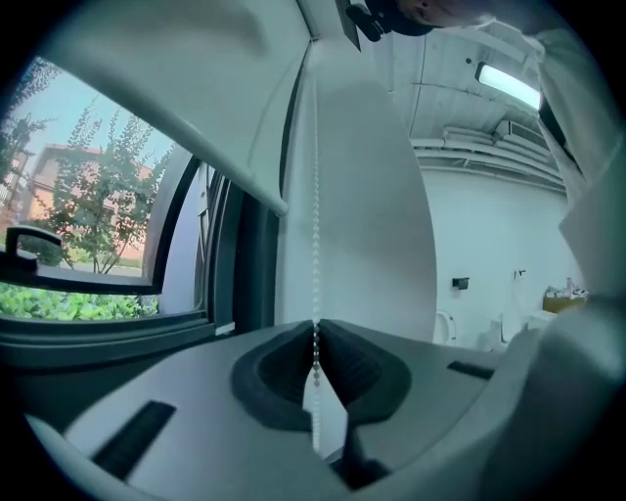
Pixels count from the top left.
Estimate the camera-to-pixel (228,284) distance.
approx. 17.7 cm

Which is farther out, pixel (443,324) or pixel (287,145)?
pixel (443,324)

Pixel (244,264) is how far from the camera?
approx. 20.4 cm

